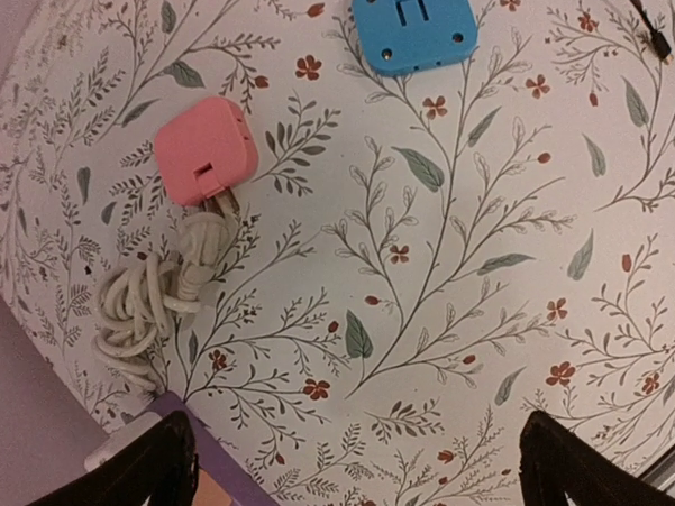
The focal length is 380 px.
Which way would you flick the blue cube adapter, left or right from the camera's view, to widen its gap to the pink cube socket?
right
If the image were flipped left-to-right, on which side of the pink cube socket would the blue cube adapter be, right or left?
left
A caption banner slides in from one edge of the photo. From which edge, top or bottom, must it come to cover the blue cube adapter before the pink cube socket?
top
